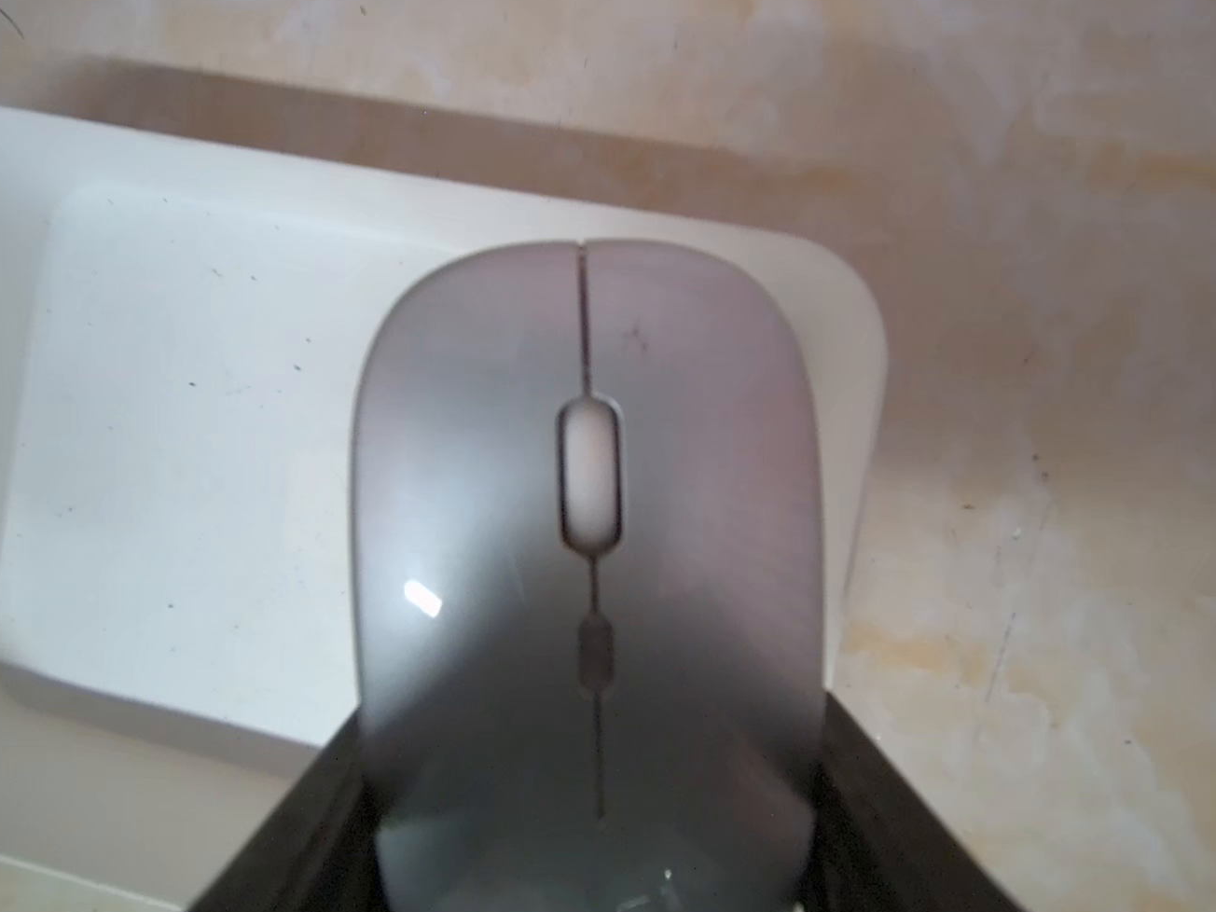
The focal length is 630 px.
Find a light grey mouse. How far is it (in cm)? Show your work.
Pixel: (537, 646)
Endpoints: (355, 598), (822, 598)
Size in the image = 822 - 355 = 467 px
True size: about 5.4 cm
Depth = focal length * true size / size in the image = 630 * 5.4 / 467 = 7.3 cm
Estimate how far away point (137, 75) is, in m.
0.210
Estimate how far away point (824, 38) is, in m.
0.188
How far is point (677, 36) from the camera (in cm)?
19.2
